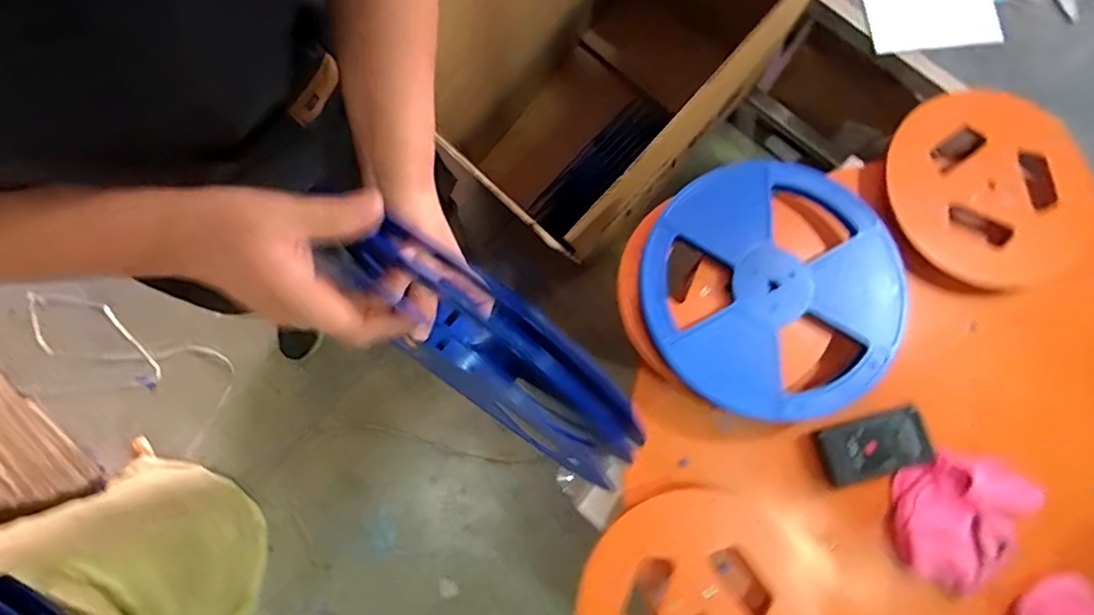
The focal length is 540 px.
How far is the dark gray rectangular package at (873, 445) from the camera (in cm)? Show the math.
Edges: (820, 461), (926, 430)
Physical size ≈ 13.7 cm
Apparent size = √((926 − 820)² + (461 − 430)²) = 110 px
Depth = focal length × physical size ÷ apparent size = 540 × 13.7 ÷ 110 = 67.3 cm
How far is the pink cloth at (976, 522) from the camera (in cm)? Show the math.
Edges: (997, 460), (918, 576)
Physical size ≈ 16.9 cm
Apparent size = √((997 − 918)² + (576 − 460)²) = 140 px
Depth = focal length × physical size ÷ apparent size = 540 × 16.9 ÷ 140 = 65.2 cm
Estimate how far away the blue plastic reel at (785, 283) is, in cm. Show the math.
Edges: (639, 290), (907, 290)
Physical size ≈ 34.2 cm
Apparent size = 907 − 639 = 268 px
Depth = focal length × physical size ÷ apparent size = 540 × 34.2 ÷ 268 = 68.9 cm
